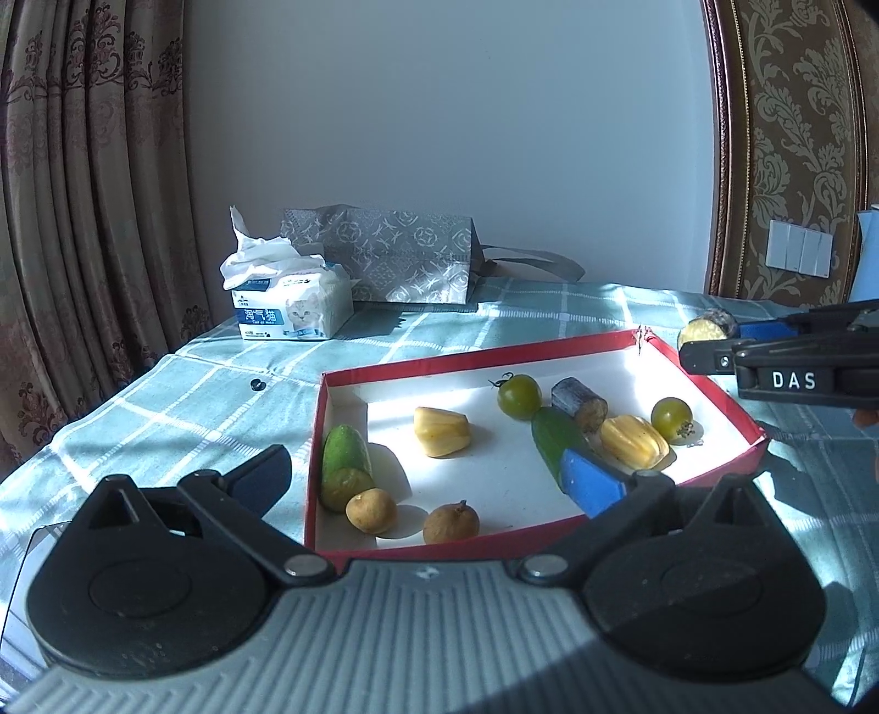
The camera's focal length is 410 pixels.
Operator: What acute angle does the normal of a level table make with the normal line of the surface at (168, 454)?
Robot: 0°
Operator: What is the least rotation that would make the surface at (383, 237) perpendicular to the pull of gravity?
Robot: 83°
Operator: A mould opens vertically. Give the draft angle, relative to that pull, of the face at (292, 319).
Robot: 8°
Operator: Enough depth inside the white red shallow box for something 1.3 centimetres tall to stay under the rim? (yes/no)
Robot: yes
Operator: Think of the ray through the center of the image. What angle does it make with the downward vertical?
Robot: 62°
